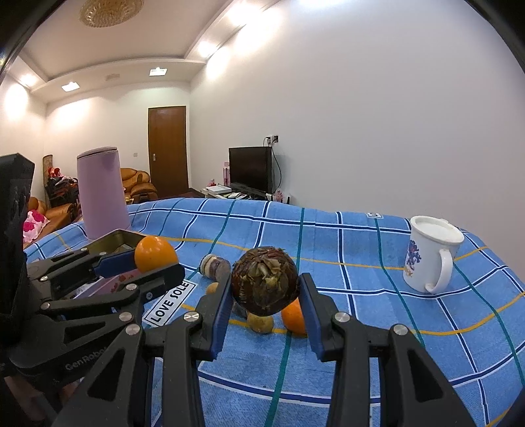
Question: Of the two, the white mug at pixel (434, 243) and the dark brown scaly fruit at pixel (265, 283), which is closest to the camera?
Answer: The dark brown scaly fruit

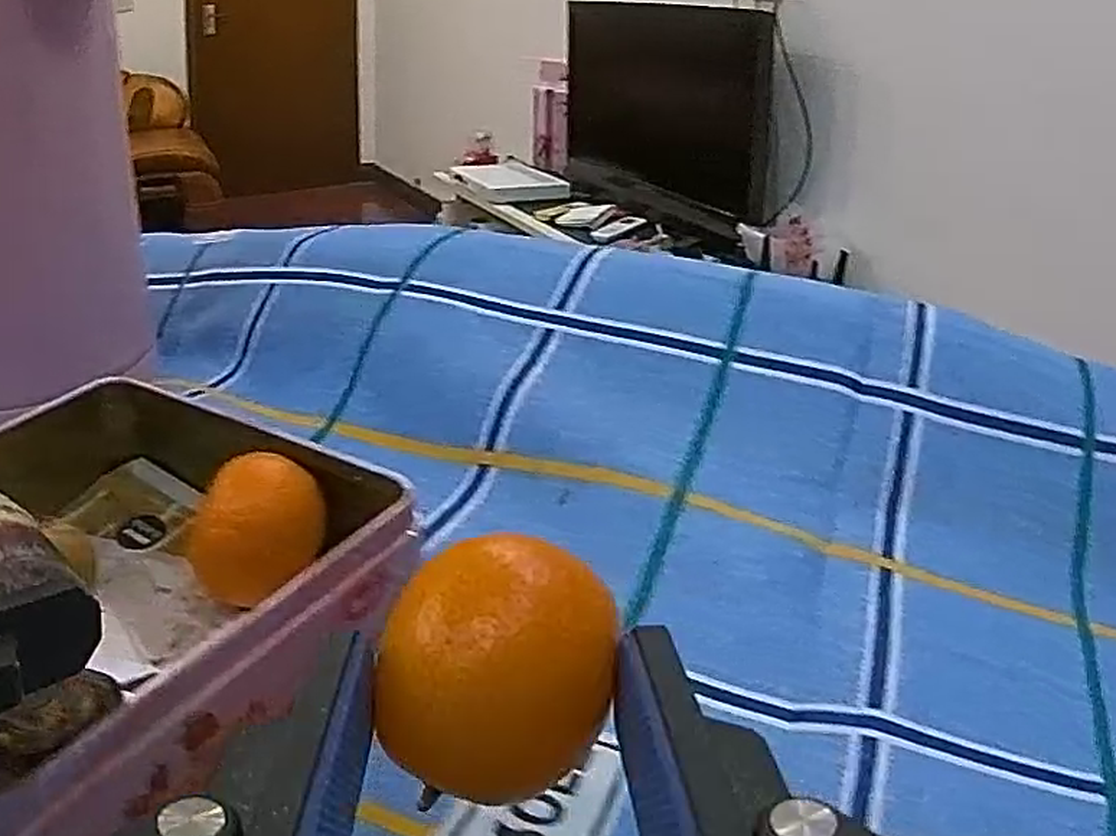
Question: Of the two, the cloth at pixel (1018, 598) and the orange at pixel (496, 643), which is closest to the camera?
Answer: The orange

